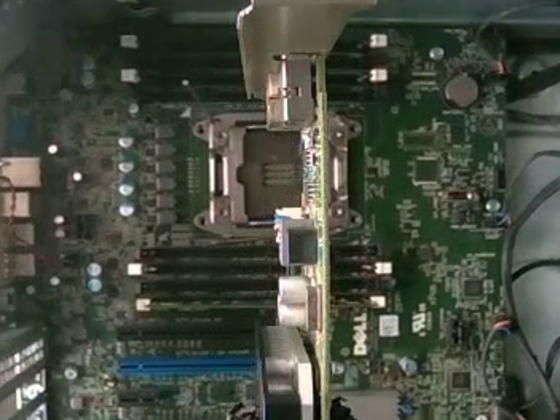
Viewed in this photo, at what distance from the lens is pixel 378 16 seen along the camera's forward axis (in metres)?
0.38

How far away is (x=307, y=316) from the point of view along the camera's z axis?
0.16m

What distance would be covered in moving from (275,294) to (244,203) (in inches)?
2.31

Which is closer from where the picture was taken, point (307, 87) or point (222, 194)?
point (307, 87)

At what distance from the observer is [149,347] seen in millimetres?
382

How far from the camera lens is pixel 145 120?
0.38 m

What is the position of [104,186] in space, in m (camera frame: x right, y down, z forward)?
(-0.107, -0.014, 0.382)

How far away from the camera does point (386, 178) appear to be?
394mm

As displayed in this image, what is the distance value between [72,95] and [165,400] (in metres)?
0.20

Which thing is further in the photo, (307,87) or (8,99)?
(8,99)

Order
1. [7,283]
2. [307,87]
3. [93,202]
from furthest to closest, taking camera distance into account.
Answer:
[93,202], [7,283], [307,87]

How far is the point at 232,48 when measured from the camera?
38.8 centimetres

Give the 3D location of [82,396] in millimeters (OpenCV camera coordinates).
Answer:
(-122, 115, 378)

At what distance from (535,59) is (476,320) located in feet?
0.57

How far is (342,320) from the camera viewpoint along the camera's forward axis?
1.279 feet

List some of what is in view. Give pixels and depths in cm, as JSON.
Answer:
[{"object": "motherboard", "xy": [425, 256], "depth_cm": 39.3}, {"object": "gpu", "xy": [287, 416], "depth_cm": 13.1}, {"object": "bare processor socket", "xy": [257, 168], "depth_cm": 38.6}]

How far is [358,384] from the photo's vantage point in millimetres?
390

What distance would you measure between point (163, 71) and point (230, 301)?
145mm
